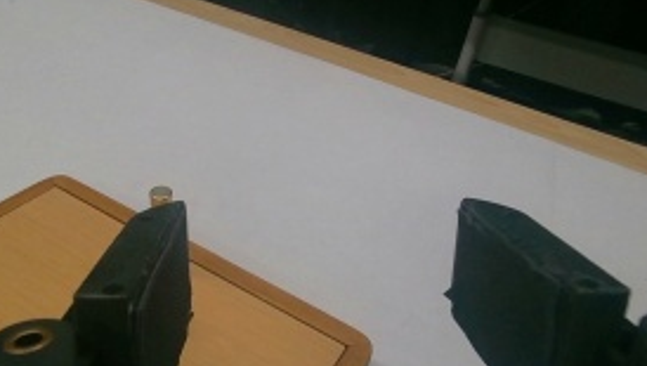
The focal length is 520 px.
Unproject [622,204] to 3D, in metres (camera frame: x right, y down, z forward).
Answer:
(0.185, 0.014, 0.335)

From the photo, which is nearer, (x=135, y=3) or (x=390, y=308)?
(x=390, y=308)

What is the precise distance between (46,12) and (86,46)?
0.264 ft

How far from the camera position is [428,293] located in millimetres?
244

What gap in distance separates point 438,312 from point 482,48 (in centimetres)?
183.8

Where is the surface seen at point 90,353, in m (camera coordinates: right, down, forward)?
(-0.031, 0.023, 0.066)

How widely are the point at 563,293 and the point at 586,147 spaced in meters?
0.353

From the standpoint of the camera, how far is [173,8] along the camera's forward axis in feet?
1.639

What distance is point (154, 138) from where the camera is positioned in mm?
311

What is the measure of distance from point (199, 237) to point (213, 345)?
6.4 cm

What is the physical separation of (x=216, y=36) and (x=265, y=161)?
0.199 meters

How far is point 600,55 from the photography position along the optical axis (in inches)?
71.31

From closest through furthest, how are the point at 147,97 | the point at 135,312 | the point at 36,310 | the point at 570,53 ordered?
the point at 135,312, the point at 36,310, the point at 147,97, the point at 570,53

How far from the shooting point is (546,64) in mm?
1884

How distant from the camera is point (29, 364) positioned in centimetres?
5.8

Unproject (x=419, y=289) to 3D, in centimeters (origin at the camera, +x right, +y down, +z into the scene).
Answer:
(4.4, 5.0, 24.6)

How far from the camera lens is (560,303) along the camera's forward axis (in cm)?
7.2

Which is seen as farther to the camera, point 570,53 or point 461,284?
point 570,53

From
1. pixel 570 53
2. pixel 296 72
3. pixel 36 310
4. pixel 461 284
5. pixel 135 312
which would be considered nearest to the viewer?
pixel 135 312

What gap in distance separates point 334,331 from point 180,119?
0.187m

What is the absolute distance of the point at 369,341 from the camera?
0.216 meters

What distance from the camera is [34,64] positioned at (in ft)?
1.189
